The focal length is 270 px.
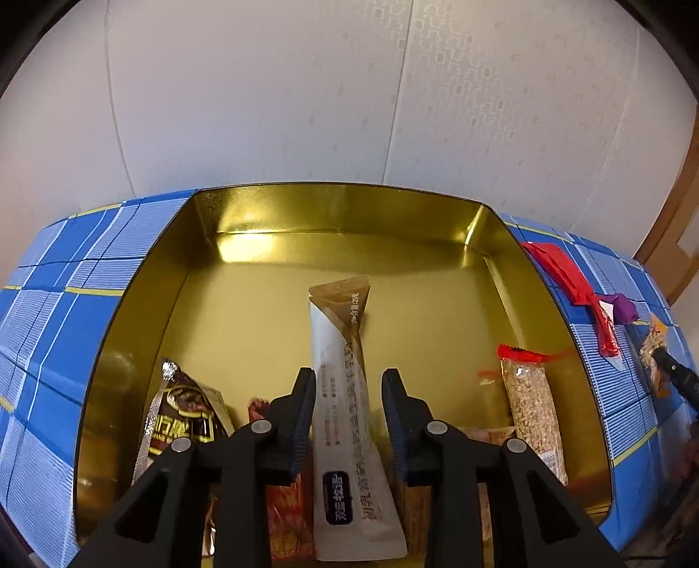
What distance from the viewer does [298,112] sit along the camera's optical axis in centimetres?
25.7

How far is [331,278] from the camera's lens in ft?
0.692

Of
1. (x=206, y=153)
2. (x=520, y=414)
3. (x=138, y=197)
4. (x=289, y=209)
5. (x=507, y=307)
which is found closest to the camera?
(x=520, y=414)

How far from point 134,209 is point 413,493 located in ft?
1.386

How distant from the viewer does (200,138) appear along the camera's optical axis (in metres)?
0.263

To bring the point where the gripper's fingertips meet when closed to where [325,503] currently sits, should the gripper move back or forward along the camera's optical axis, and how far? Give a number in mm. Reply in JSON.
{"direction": "back", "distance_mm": 25}

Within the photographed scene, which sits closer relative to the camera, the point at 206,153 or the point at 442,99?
the point at 442,99

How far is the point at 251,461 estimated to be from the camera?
6.2 centimetres

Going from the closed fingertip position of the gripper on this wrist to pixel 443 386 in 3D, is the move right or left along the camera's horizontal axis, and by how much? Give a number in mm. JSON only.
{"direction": "right", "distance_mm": 63}

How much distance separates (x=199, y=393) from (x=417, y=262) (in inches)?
7.77

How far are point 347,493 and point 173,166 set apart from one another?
16.52 inches

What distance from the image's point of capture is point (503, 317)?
0.655 feet

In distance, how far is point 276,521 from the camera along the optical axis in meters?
0.091

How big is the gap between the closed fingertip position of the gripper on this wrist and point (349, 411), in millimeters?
21

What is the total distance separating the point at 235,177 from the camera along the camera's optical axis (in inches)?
12.47

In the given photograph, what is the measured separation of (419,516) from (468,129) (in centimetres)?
39.0

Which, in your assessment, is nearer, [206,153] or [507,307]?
[507,307]

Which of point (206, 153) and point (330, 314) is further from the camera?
point (206, 153)

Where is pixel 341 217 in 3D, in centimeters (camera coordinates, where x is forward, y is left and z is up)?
(23.6, 0.5, 7.9)

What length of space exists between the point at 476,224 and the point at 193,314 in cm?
26.3

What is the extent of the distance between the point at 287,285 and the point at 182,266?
92 millimetres

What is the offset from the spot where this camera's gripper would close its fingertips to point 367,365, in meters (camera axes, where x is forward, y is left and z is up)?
(0.037, -0.013, -0.004)

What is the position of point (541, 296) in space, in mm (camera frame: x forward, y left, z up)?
(160, -143, 6)

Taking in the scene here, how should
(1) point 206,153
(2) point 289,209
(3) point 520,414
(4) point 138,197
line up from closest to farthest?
(3) point 520,414 → (2) point 289,209 → (1) point 206,153 → (4) point 138,197

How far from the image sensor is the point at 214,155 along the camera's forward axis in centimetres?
28.6

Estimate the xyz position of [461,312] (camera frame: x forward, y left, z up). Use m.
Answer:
(0.201, -0.092, -0.006)

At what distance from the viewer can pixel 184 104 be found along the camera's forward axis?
22.0 cm
